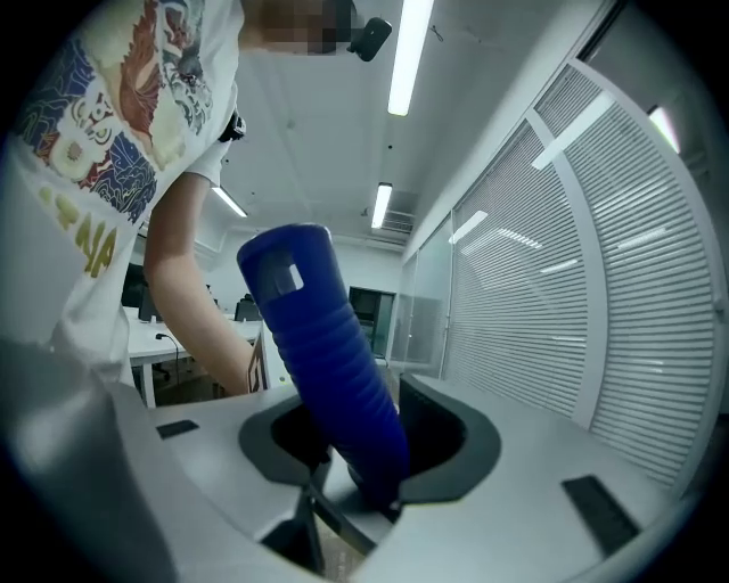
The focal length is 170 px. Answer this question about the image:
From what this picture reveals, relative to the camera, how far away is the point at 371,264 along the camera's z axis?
4.72 metres

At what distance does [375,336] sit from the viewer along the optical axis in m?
4.66

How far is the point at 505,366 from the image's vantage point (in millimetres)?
832

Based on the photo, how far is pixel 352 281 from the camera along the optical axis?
4667 mm

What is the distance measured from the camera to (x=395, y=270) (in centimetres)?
471.6

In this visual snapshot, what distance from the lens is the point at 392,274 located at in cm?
470.7

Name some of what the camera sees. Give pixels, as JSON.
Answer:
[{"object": "shirt", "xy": [103, 149]}]

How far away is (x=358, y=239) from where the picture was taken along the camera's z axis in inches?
188.42
